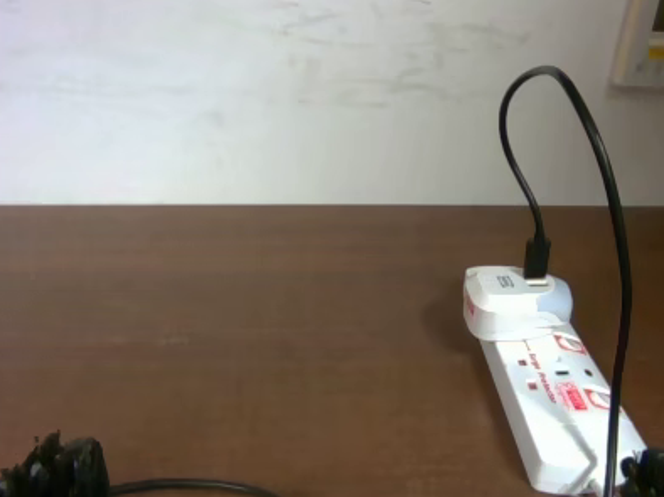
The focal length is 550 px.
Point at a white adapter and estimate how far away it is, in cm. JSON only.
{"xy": [553, 388], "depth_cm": 33.2}
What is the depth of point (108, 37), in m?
0.526
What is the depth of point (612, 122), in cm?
60.7
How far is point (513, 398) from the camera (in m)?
0.332
